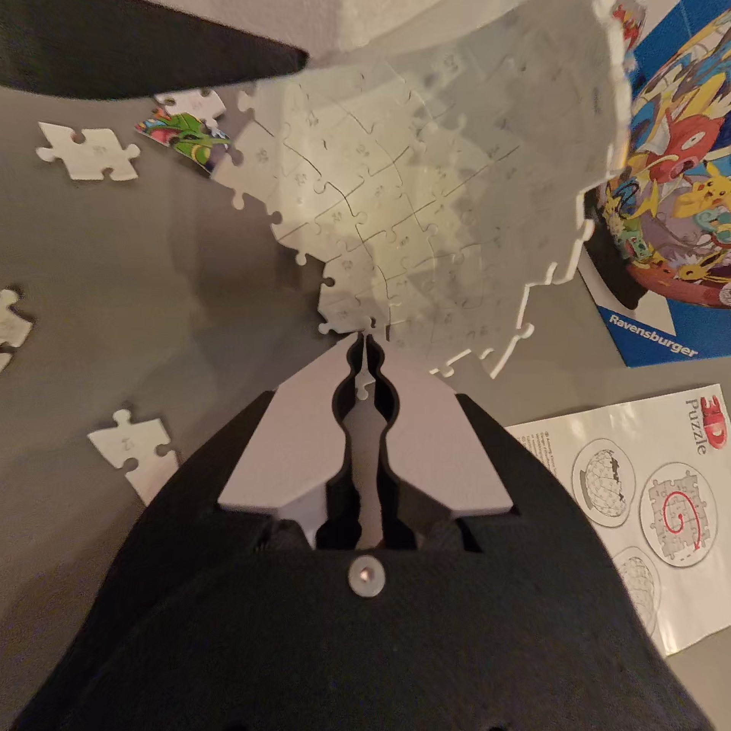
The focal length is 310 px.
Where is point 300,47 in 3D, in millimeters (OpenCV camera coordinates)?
(-11, -55, 53)

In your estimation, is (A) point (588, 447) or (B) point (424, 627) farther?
(A) point (588, 447)

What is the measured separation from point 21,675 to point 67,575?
35 mm

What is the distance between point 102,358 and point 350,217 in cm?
13.2

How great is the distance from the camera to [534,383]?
188 millimetres

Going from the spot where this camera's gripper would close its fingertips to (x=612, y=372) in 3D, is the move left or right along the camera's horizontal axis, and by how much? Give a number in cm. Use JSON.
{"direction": "right", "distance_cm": 16.2}

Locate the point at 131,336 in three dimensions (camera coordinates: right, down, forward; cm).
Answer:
(-10.7, -1.3, 14.0)

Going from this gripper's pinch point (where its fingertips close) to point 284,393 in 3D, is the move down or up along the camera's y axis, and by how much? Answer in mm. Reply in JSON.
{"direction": "down", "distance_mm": 23}

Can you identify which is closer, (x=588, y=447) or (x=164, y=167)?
(x=164, y=167)

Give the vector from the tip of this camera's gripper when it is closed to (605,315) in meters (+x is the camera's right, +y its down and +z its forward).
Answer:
(0.159, -0.019, 0.051)

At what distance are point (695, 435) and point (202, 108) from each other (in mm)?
364

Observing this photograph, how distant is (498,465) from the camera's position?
73 mm

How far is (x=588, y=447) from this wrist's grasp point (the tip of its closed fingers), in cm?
15.5

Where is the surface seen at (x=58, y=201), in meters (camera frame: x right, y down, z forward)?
(-0.140, -0.075, 0.140)

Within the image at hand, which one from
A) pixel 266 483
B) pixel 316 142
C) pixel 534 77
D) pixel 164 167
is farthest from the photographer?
pixel 164 167

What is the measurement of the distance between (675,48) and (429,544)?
0.721 ft

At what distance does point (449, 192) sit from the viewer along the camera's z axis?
13.7cm

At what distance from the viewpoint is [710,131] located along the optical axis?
0.132 m

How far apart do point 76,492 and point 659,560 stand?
1.040 ft

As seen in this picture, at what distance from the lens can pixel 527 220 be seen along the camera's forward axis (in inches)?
4.50

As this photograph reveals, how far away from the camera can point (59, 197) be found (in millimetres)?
141

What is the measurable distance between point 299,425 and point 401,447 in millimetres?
28

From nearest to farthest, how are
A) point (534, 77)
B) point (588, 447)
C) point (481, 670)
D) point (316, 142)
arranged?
point (481, 670) → point (534, 77) → point (316, 142) → point (588, 447)

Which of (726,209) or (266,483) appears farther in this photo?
(726,209)

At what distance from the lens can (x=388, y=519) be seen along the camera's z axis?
0.155 meters

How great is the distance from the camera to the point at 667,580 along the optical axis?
0.190 meters

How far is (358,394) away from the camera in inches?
6.36
